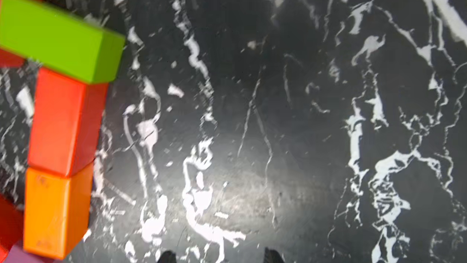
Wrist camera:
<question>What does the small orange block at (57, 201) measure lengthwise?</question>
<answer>approximately 5.8 cm</answer>
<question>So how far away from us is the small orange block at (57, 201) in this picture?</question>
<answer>approximately 16.4 cm</answer>
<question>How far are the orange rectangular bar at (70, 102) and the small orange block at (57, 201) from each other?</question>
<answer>approximately 6.4 cm</answer>
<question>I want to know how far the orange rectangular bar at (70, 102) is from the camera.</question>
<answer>approximately 15.0 cm</answer>
